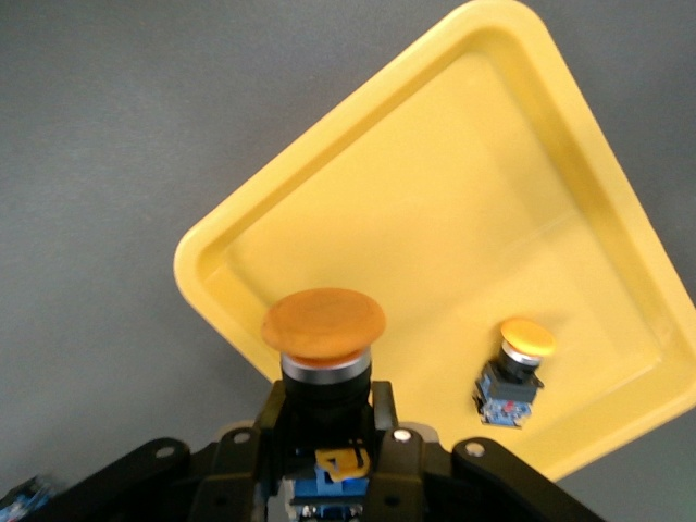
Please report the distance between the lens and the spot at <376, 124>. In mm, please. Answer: around 265 millimetres
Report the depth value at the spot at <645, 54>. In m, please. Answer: around 0.254 metres
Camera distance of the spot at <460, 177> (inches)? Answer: around 11.0 inches
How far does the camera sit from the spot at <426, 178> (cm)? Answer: around 27.8 centimetres
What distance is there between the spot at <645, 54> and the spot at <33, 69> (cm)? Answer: around 36.9 centimetres
